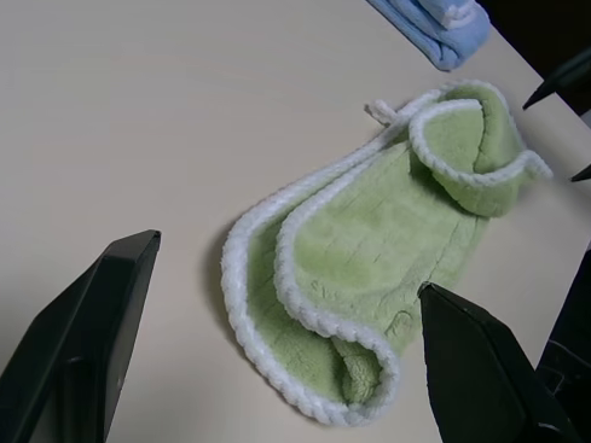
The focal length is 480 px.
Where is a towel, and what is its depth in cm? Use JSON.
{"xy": [328, 261], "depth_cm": 25.3}
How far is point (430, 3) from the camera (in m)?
0.474
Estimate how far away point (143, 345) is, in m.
0.203
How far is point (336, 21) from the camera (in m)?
0.442
